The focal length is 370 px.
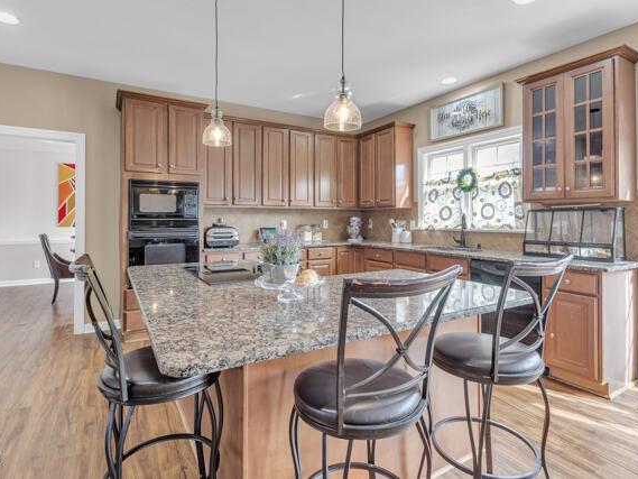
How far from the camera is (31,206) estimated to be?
702 centimetres

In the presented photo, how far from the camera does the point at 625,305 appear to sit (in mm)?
2725

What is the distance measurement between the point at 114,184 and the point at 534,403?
443cm

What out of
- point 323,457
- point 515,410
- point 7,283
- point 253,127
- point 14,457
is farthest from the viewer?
point 7,283

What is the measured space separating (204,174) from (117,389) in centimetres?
327

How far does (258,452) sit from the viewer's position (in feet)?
4.20

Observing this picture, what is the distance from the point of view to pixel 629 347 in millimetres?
2754

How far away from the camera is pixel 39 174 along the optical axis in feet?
23.3

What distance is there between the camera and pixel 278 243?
1.76 metres

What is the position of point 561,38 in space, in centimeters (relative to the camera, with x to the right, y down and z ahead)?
(205, -170, 311)

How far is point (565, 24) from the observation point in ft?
9.45

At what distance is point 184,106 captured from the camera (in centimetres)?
400

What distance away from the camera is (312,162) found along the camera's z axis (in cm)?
512

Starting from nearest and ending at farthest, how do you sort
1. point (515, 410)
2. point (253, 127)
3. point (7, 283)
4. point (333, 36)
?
point (515, 410) < point (333, 36) < point (253, 127) < point (7, 283)

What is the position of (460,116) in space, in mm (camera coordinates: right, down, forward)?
(1608, -1404, 4189)

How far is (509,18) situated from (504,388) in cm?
279

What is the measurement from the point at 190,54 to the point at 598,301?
3.92m

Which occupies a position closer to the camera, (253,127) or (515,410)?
(515,410)

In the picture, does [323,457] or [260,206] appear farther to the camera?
[260,206]

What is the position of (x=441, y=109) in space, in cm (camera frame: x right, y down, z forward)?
(147, -157, 443)

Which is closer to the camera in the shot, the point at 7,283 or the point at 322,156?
the point at 322,156

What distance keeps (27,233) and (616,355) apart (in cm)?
885

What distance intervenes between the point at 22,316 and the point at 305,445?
493cm
